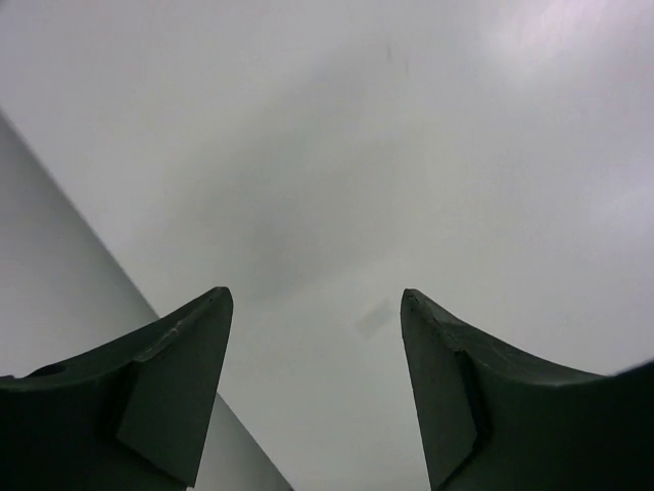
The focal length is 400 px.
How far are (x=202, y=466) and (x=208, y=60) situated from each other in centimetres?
50.8

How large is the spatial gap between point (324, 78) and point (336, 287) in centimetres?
18.7

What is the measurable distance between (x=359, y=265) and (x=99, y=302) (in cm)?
35.2

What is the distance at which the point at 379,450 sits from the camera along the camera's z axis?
17.87 inches

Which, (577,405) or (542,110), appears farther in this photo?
(542,110)

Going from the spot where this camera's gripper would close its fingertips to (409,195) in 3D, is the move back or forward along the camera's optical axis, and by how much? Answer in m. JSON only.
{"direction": "forward", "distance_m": 0.186}

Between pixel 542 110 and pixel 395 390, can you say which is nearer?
pixel 542 110

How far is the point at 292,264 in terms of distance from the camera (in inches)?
15.29

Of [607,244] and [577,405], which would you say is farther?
[607,244]

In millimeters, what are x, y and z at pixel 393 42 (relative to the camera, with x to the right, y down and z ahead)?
(48, -155, 295)

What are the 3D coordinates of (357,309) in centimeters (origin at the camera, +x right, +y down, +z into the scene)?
(2.7, 5.7, 39.0)

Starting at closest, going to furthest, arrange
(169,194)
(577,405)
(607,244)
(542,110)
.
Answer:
1. (577,405)
2. (542,110)
3. (607,244)
4. (169,194)

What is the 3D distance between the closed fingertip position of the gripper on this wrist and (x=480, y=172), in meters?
0.222

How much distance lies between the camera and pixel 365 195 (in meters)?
0.345

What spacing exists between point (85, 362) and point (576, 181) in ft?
1.090

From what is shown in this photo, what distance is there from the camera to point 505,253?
33.4 cm

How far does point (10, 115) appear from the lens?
40.6 cm

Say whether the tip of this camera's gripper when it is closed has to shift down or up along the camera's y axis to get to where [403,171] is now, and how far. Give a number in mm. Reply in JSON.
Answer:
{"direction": "up", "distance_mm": 82}

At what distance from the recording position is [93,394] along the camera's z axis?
65mm

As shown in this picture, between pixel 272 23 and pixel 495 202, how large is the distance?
22.7cm

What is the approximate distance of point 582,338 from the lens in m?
0.345

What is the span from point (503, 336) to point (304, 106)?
0.268m

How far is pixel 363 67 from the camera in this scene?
12.08 inches

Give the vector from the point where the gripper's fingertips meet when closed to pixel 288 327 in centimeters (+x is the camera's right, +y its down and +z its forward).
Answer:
(-3.7, 6.4, 26.9)

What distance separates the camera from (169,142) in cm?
37.2

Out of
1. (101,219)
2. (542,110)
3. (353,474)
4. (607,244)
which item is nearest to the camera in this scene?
(542,110)

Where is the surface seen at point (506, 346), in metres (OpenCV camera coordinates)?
(0.039, 0.021, 0.088)
